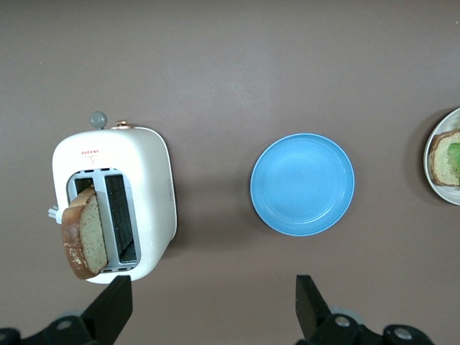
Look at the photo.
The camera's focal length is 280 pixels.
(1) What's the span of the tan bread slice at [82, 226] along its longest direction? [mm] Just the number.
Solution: 103
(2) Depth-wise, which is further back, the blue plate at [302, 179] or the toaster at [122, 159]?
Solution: blue plate
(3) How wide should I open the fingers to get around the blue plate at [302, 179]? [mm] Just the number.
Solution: 198
